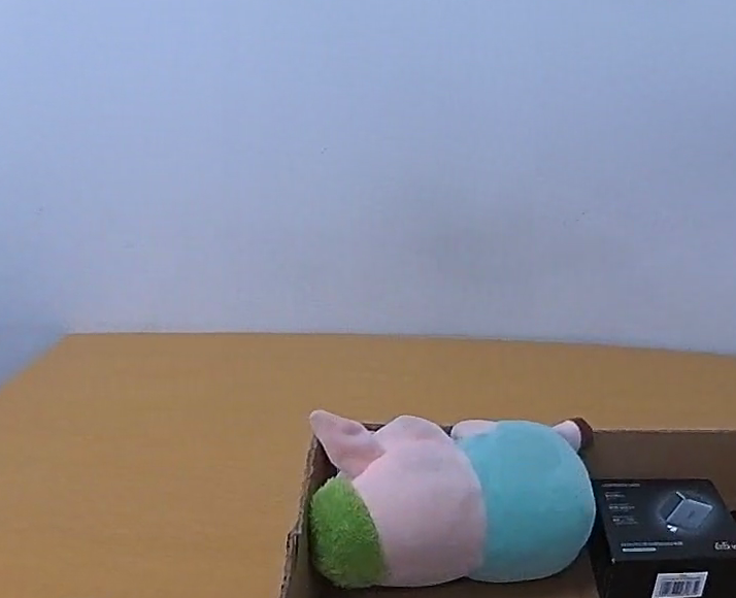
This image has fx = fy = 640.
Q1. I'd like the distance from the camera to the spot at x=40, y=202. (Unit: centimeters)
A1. 87.6

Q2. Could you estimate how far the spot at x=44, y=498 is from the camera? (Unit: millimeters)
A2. 489

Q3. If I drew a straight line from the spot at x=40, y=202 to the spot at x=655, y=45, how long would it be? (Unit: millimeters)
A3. 930

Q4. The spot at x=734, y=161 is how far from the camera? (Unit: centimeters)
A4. 83.6

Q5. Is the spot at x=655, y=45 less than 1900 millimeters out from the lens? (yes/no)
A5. Yes.

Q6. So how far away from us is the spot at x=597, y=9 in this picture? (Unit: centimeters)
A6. 79.3

